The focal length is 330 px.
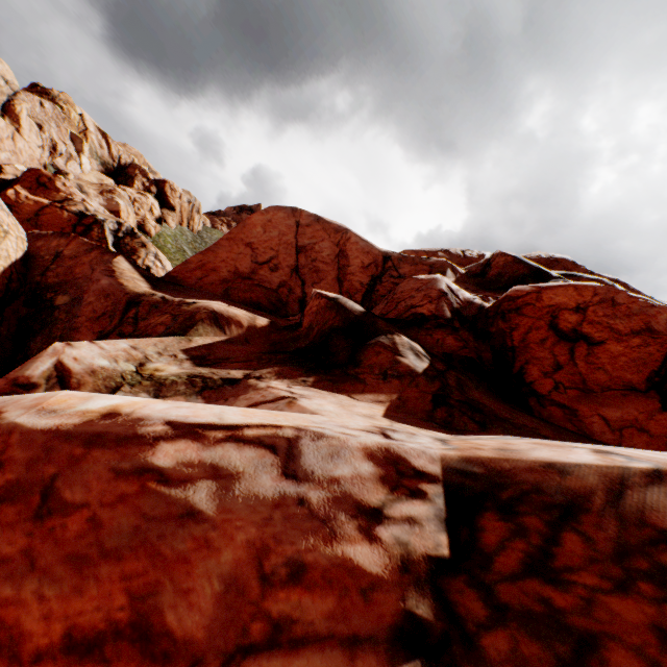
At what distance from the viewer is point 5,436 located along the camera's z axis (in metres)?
3.35

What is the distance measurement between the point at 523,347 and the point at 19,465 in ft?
45.9

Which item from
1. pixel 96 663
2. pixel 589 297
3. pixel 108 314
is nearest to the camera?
pixel 96 663

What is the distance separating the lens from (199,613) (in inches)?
112

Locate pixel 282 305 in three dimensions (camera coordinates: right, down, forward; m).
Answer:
(-3.68, -2.01, 24.27)

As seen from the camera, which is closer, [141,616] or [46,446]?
[141,616]

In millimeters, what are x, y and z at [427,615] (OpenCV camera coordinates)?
(801, 2396, 2834)

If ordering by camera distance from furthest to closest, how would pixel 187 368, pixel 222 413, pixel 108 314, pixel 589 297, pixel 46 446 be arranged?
pixel 108 314
pixel 589 297
pixel 187 368
pixel 222 413
pixel 46 446

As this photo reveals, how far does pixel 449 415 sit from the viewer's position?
869cm

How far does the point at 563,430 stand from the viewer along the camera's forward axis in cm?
970

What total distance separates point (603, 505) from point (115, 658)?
4.73 m

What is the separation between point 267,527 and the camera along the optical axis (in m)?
3.11

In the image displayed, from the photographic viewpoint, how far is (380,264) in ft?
76.5

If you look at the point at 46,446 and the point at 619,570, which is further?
the point at 46,446

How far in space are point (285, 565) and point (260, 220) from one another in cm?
2700

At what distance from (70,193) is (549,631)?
3207 cm

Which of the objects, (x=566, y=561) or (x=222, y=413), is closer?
(x=566, y=561)

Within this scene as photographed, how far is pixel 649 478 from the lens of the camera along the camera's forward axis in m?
3.57

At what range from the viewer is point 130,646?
279cm

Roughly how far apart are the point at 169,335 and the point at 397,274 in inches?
591

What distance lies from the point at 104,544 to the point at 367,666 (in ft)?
8.09

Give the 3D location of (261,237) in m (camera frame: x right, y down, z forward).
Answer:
(-5.72, -7.61, 26.33)

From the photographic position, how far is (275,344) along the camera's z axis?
14.8 m
